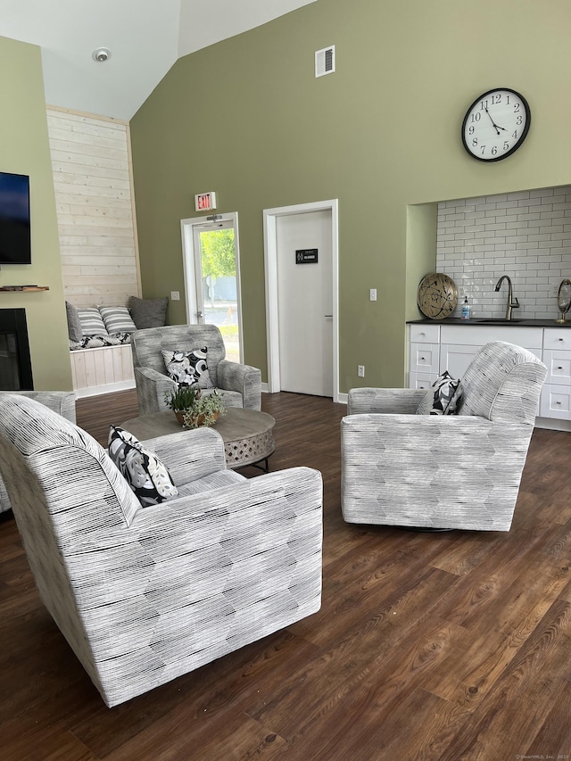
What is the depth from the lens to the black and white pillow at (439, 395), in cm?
304.5
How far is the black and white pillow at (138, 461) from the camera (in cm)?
193.0
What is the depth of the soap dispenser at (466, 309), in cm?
535.2
